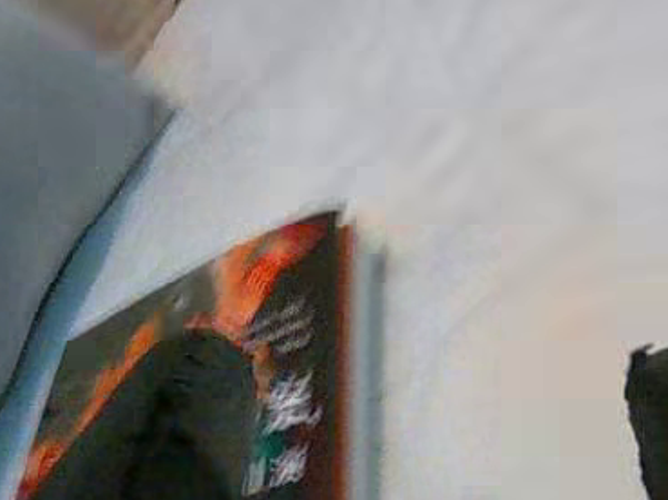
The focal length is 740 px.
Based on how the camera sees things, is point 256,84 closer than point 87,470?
No

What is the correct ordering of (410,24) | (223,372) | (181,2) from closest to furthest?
(223,372) < (410,24) < (181,2)

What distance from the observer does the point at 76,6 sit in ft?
1.767

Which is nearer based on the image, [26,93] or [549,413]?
[549,413]

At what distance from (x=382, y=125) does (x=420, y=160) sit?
0.033 m

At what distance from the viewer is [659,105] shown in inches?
8.49

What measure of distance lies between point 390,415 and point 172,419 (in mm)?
135

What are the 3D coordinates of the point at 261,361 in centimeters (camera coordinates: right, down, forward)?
(-2.3, 3.5, 23.0)

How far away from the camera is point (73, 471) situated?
0.069 meters

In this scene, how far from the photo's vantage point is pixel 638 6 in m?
0.249

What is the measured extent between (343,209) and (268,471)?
10.6 cm

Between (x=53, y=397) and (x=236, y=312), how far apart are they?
0.101 metres

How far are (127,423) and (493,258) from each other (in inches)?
6.22

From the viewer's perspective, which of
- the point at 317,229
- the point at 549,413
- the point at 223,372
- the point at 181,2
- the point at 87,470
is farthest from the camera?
the point at 181,2

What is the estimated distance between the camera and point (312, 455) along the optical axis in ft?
0.642

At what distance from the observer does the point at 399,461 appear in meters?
0.192

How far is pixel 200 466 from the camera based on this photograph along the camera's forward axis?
0.074 metres

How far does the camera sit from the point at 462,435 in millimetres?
185

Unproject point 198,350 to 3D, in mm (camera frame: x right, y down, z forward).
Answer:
(-17, 13, 93)

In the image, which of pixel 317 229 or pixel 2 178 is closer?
pixel 317 229

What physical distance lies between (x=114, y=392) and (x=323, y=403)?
0.414 ft

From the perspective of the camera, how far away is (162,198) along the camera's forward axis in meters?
0.360

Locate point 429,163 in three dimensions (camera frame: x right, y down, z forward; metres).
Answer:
(0.034, -0.030, 0.261)
